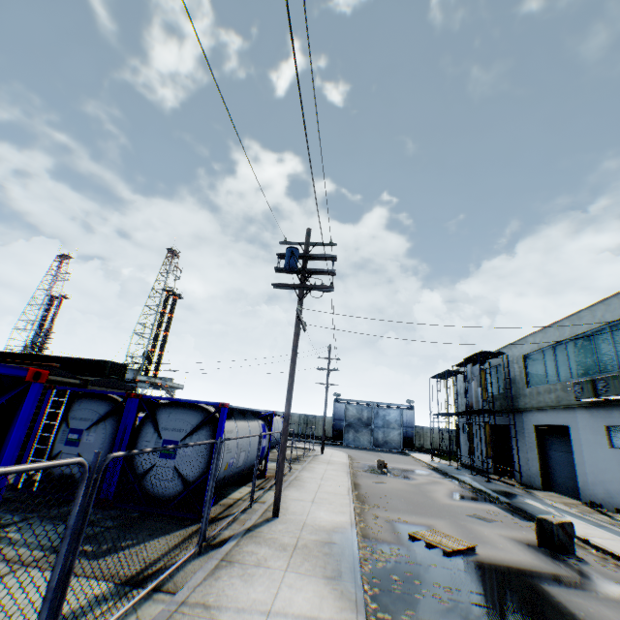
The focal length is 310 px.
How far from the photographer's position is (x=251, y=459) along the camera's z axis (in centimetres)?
1241

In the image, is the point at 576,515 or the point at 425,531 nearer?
the point at 425,531

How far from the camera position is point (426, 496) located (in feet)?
50.1

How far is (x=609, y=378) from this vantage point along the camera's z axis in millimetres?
14227

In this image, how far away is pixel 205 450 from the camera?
9.00 metres

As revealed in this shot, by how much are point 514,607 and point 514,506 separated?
421 inches

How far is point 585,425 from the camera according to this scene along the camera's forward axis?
655 inches

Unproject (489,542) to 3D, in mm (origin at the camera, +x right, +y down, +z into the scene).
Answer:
(5489, 7116, 9469)

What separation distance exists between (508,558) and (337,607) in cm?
628

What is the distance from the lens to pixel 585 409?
658 inches

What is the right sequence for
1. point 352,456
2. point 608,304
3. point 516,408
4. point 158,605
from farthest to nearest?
point 352,456
point 516,408
point 608,304
point 158,605

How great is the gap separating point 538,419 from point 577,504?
5418 mm

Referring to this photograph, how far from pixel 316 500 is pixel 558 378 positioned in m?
17.1

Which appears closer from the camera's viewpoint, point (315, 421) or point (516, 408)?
point (516, 408)

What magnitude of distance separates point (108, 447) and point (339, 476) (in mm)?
12135

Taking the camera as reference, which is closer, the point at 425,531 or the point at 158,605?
the point at 158,605

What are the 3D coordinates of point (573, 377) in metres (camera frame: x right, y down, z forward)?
(15.14, 3.88, 17.84)

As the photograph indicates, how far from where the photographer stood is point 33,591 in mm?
4613

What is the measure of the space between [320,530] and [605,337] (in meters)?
17.0

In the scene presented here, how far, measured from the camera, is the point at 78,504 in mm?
3316

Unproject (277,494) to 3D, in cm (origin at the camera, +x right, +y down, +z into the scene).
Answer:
(-97, 553, 930)

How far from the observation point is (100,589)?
4.83m

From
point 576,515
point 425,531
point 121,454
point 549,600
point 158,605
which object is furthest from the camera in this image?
point 576,515
